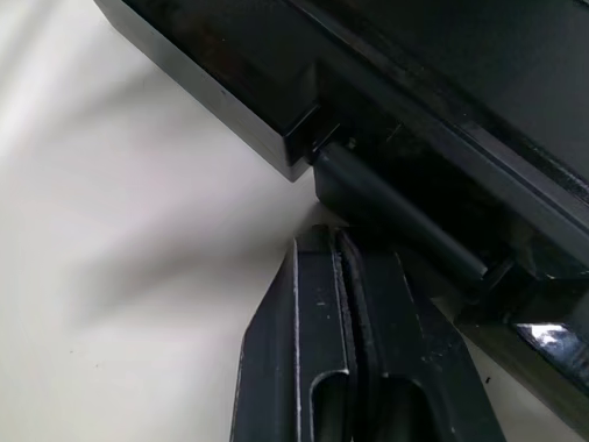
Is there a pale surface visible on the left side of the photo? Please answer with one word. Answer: Yes
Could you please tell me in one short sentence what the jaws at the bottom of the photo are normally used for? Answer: They are normally used for gripping and holding objects.
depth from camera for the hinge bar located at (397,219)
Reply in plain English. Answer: The hinge bar located at (397,219) sits about 78 mm away.
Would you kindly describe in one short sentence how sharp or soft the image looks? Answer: The image looks somewhat soft, with little fine detail.
